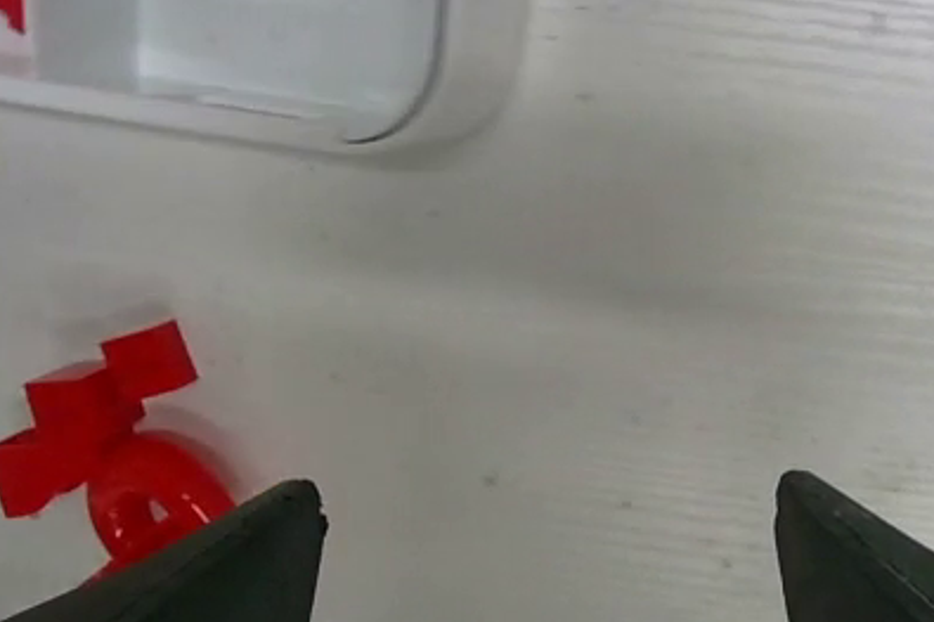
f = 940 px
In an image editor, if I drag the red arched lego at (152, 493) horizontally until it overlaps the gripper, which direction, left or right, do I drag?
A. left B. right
B
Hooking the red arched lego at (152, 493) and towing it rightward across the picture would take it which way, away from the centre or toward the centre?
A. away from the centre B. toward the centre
B
